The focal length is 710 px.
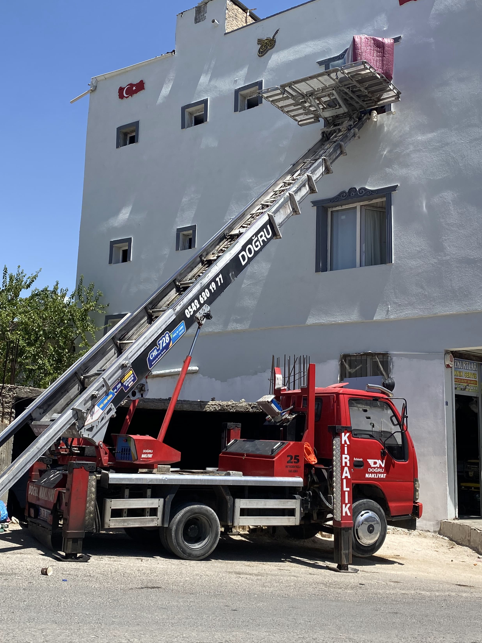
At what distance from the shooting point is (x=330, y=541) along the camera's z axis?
1310cm

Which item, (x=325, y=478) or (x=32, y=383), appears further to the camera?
(x=32, y=383)

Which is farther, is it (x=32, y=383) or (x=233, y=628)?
(x=32, y=383)

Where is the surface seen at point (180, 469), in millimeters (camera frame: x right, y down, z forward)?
(-1085, 2623, 12763)

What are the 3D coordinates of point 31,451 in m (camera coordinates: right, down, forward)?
(-2.65, 1.64, 9.02)

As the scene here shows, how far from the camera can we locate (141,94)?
23010mm

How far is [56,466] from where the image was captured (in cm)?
1044

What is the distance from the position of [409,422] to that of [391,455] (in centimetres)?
425

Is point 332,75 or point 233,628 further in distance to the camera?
point 332,75

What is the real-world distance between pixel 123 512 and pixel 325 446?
3312mm

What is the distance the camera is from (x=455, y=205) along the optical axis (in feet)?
51.2

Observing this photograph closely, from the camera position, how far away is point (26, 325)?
2007 cm

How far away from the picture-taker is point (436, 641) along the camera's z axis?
6.19m

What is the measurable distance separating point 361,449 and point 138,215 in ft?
43.3

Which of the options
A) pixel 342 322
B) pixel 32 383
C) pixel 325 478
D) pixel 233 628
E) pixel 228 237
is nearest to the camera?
pixel 233 628

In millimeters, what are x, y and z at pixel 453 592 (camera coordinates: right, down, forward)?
(2704, 3447, 9231)

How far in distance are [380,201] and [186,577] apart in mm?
11066

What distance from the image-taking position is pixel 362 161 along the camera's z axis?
1724 centimetres

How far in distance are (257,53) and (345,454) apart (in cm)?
1367

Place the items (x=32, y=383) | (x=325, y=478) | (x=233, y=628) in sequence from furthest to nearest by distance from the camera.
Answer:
1. (x=32, y=383)
2. (x=325, y=478)
3. (x=233, y=628)

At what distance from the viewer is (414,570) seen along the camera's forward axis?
36.2ft

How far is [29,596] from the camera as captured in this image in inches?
272

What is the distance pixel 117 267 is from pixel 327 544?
39.6ft
